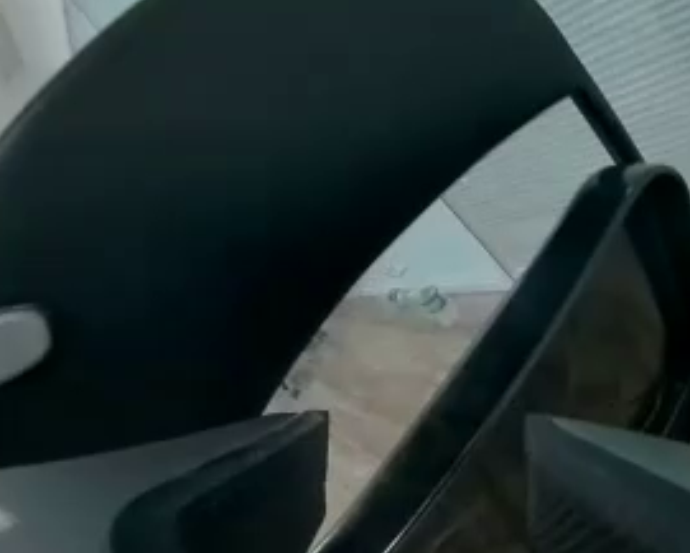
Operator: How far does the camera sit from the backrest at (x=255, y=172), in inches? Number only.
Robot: 7.6
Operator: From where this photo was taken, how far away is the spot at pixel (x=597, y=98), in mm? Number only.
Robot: 231
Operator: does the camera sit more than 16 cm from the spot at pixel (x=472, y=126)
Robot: Yes
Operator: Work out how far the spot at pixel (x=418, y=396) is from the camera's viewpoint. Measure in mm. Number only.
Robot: 1397
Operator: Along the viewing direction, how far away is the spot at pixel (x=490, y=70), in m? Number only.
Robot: 0.211
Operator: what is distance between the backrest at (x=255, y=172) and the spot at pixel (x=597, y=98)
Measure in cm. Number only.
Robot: 25.1
